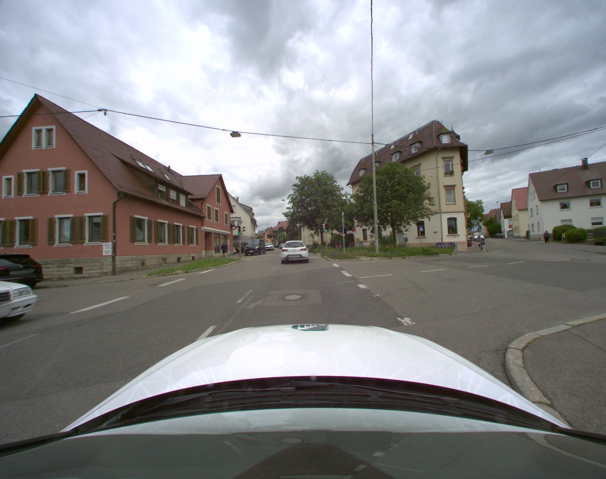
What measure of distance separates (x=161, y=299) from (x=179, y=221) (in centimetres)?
1435

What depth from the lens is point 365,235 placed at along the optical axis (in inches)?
1472

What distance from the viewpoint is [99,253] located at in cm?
1267

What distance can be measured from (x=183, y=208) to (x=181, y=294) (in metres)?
14.6

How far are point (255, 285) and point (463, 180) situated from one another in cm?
3068

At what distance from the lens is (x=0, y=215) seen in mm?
13342

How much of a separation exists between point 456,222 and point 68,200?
33366mm

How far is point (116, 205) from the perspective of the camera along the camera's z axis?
12750mm

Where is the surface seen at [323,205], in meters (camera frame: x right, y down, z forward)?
(1.97, -3.77, 26.98)

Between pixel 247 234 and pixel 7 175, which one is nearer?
pixel 7 175

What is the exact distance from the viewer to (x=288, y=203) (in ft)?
106

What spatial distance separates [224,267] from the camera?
1349cm

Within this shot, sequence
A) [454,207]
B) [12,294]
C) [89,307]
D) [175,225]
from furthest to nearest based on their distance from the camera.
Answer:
[454,207], [175,225], [89,307], [12,294]

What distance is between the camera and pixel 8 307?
442 cm

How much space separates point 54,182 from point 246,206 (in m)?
32.1

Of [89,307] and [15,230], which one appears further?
[15,230]

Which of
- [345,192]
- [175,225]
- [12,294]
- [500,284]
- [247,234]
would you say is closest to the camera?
[12,294]

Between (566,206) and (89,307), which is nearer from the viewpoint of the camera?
(89,307)

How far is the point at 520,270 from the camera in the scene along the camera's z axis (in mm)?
8902

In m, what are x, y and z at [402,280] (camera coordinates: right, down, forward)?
(3.20, 1.39, 7.64)

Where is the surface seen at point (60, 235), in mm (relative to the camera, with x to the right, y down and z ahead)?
(-14266, -145, 13095)

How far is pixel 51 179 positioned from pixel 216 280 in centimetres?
1311

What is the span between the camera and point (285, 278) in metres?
8.83
